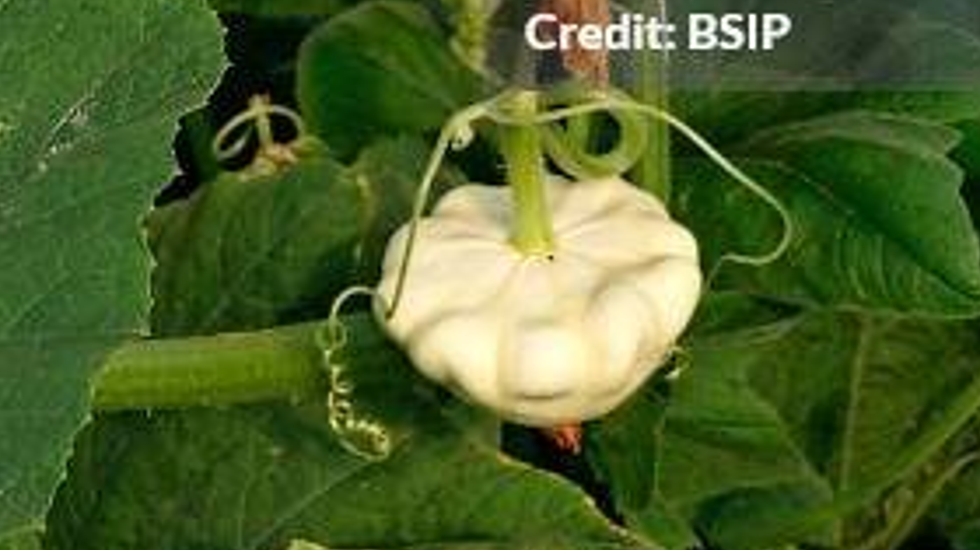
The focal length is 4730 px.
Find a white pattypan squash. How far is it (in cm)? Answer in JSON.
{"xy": [544, 299], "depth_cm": 100.2}
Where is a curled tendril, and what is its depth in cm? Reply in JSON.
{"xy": [344, 390], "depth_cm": 102.7}
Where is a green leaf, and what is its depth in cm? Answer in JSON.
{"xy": [302, 481], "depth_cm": 105.7}
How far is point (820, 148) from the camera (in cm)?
109.0
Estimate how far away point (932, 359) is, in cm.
122.7
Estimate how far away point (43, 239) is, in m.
0.948
